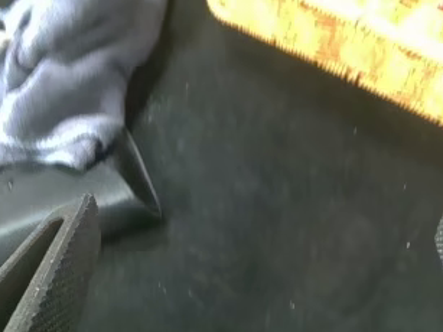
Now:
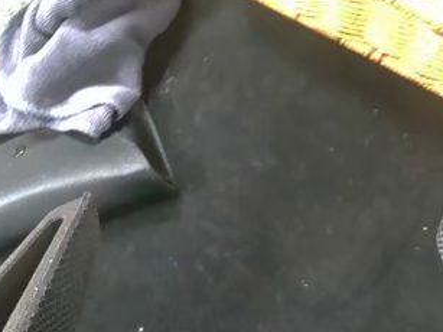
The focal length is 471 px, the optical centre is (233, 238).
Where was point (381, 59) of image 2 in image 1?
[358, 80]
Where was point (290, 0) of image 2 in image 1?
[266, 27]
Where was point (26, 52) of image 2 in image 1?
[9, 87]
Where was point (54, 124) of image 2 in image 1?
[40, 156]
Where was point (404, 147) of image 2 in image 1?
[385, 166]
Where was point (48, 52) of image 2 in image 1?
[30, 87]
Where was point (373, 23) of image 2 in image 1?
[346, 45]
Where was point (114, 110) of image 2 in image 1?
[98, 141]
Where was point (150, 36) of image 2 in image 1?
[131, 67]
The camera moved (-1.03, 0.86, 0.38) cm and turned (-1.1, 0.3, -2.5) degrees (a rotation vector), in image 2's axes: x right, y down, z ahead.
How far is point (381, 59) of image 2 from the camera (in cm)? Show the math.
Same point in image 1: (358, 80)
Lens distortion: small
Without the rotation = (358, 80) rotated by (1.1, -0.3, 2.5) degrees = (363, 76)
Shift in x = 363 - 381 = -18 px
Pixels from centre = 363 - 233 = 130 px
Depth = (focal length * move right - pixels from centre * move ahead) / shift = (471 * (-1.03) - 130 * 0.38) / (-18) = (-485.13 - 49.4) / (-18) = -534.53 / (-18) = 29.7 cm
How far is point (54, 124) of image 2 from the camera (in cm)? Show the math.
Same point in image 1: (40, 156)
Lens distortion: small
Without the rotation = (40, 156) rotated by (1.1, -0.3, 2.5) degrees = (40, 138)
Shift in x = 40 - 54 = -14 px
Pixels from centre = 40 - 233 = -193 px
Depth = (focal length * move right - pixels from centre * move ahead) / shift = (471 * (-1.03) - (-193) * 0.38) / (-14) = (-485.13 - (-73.34)) / (-14) = -411.79 / (-14) = 29.4 cm
